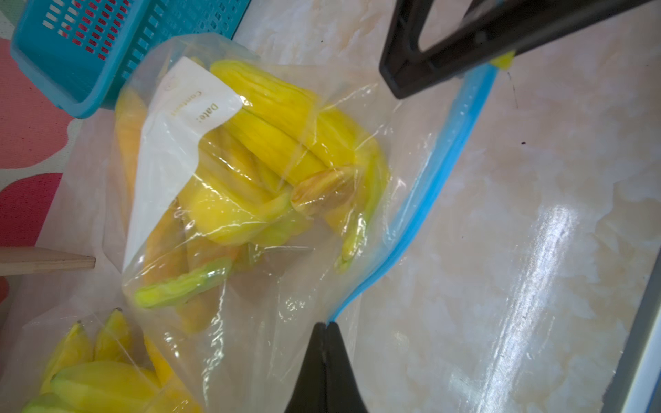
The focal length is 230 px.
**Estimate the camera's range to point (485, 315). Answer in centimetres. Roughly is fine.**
Its depth is about 16 cm.

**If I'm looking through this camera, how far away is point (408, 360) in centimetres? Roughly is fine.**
The depth is 18 cm.

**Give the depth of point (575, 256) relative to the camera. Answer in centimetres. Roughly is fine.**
Around 15 cm.

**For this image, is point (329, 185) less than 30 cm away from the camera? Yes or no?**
yes

